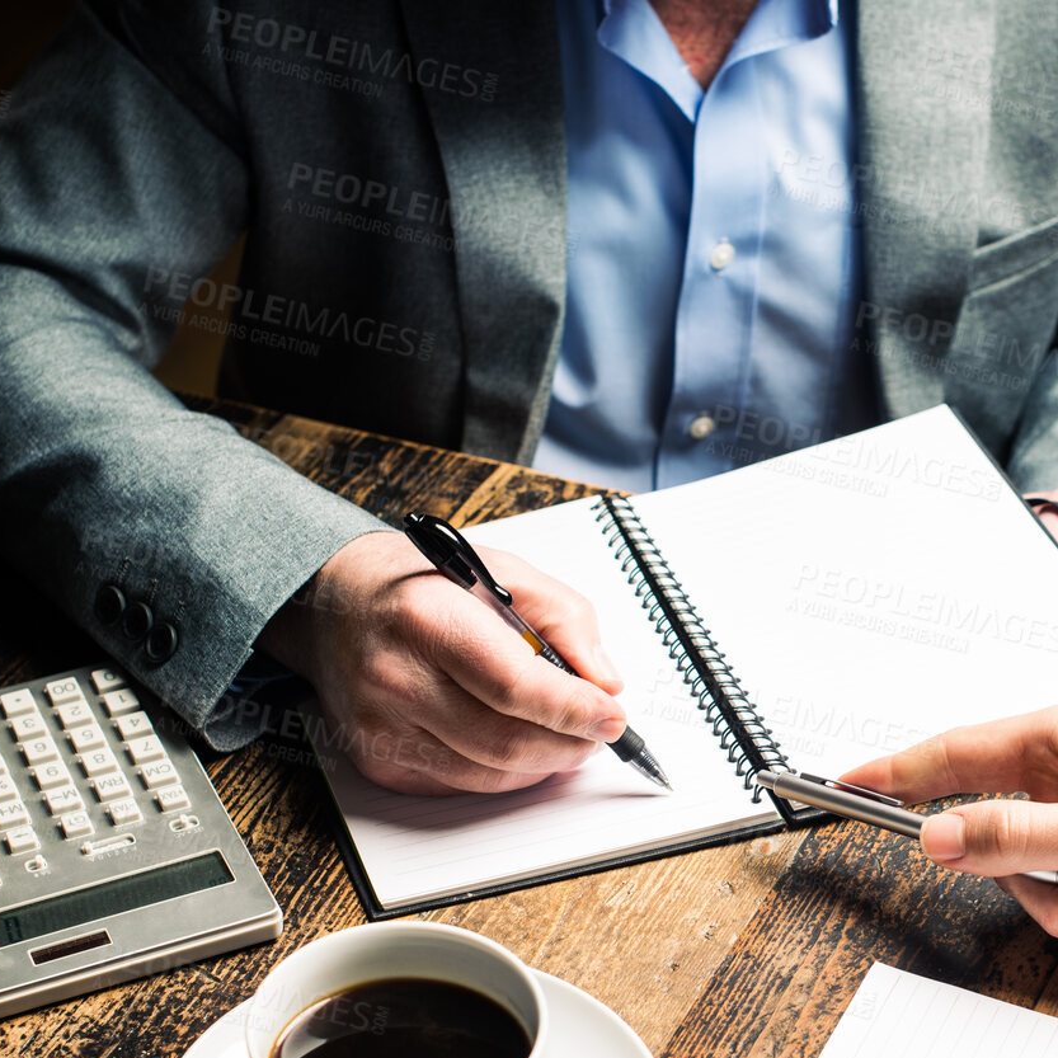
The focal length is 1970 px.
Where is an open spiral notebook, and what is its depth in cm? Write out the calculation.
Position in the image: (766, 652)
Opposite edges: (349, 836), (1043, 526)
Span in the image = sqrt((1043 - 349)^2 + (836 - 526)^2) = 760 px
True span: about 27.7 cm
Depth = focal length * true span / span in the image = 1970 * 27.7 / 760 = 71.8 cm
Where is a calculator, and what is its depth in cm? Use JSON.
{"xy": [71, 838], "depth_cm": 62.3}
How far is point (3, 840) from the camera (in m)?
0.619
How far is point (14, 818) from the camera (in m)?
0.624
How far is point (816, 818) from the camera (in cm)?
66.6
